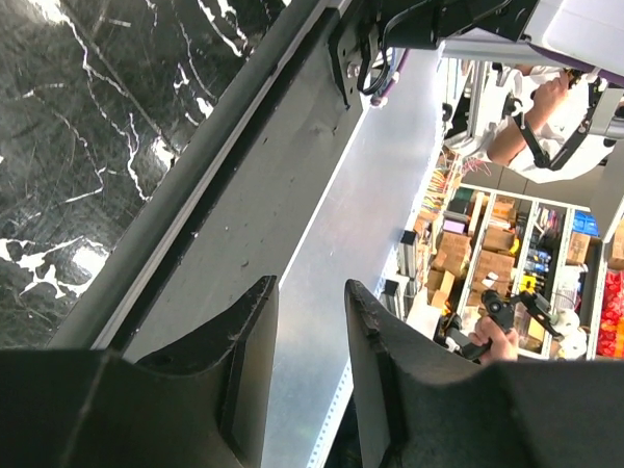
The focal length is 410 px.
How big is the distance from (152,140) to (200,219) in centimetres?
6.0

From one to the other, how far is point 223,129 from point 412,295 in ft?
2.628

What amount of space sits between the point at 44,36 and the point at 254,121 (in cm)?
14.5

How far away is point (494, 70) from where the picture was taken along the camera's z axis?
1.298 metres

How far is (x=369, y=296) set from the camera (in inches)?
4.75

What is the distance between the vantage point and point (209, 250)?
0.256 meters

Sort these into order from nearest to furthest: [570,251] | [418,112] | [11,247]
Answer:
[11,247] → [418,112] → [570,251]

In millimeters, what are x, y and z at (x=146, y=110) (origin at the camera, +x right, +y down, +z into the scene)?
(-78, -58, 190)

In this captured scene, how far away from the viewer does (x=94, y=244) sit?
7.21 inches

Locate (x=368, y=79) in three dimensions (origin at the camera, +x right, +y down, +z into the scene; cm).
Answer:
(5.9, -16.0, 41.9)

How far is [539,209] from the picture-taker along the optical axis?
4072 mm

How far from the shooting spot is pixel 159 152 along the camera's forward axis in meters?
0.204

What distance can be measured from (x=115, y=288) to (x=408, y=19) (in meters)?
0.334

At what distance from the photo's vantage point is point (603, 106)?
0.807 meters

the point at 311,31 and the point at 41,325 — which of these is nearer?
the point at 41,325

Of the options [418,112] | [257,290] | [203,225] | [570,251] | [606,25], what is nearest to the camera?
[257,290]

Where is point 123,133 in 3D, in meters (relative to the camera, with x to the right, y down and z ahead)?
(-0.085, -0.045, 0.183)

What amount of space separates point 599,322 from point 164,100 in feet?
13.929

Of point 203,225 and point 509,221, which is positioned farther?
point 509,221

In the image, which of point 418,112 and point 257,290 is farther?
point 418,112

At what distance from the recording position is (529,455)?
29 millimetres

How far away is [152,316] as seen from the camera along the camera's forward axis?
225mm

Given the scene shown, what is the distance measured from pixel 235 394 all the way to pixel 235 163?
0.212m
